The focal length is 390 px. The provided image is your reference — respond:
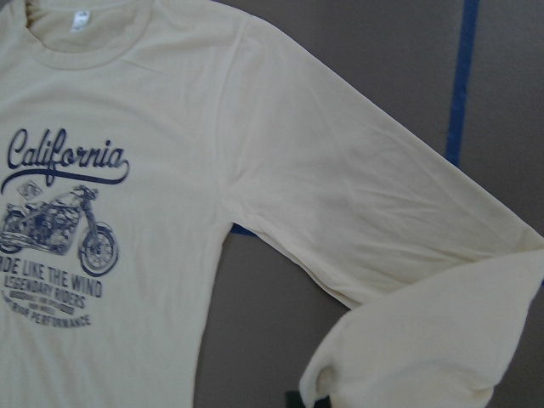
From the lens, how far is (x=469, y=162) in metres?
0.290

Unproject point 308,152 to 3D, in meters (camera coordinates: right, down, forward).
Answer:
(0.030, -0.042, 0.332)

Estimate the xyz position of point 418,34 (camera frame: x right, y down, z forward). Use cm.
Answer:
(11.4, -13.2, 30.7)

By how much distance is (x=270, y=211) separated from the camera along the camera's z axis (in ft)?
1.116

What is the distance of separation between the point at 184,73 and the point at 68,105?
0.476 feet

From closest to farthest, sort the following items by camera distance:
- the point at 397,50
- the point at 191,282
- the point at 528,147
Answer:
the point at 528,147 → the point at 397,50 → the point at 191,282

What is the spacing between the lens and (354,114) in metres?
0.321

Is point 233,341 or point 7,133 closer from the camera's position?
point 233,341

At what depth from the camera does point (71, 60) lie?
0.430 metres

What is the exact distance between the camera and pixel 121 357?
1.257 ft

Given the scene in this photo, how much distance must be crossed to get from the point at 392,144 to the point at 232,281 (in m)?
0.179

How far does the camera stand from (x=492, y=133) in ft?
0.938

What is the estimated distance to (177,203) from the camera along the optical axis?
368 millimetres

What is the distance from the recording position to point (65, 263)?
0.414 metres

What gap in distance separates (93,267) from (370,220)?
0.279 metres

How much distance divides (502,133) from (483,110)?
0.022 m

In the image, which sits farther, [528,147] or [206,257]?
[206,257]

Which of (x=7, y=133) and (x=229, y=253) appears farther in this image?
(x=7, y=133)

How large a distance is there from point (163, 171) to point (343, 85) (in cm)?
18.3

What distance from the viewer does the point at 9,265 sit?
0.440 meters

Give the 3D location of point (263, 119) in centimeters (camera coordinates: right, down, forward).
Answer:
(-0.9, -7.3, 34.3)

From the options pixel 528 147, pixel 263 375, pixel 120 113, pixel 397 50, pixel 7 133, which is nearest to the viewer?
pixel 528 147

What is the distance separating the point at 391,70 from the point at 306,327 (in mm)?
220
